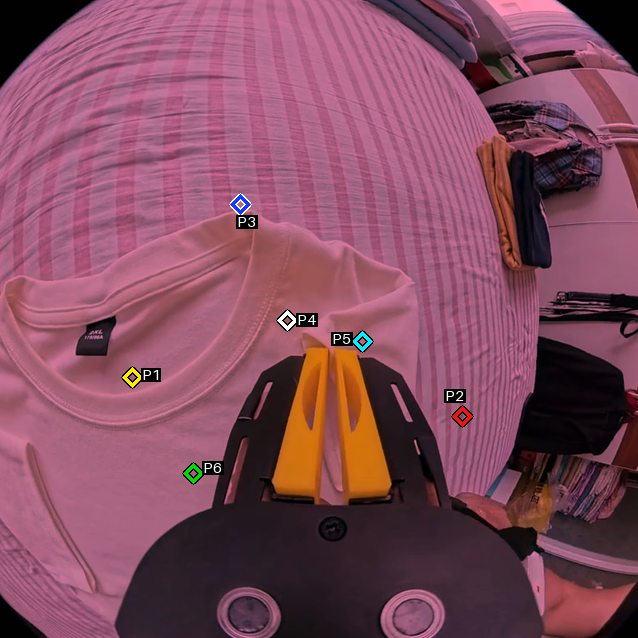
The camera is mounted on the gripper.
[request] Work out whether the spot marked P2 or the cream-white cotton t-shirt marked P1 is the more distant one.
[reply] The spot marked P2.
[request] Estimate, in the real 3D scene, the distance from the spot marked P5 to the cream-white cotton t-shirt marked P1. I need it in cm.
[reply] Roughly 19.9 cm.
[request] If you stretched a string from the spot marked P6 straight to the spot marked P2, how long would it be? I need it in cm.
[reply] Roughly 44.0 cm.
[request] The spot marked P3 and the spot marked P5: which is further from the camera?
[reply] The spot marked P5.
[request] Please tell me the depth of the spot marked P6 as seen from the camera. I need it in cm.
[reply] Roughly 14.8 cm.
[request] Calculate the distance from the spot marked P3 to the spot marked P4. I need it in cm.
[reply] Roughly 10.6 cm.
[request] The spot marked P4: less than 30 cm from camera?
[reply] Yes.
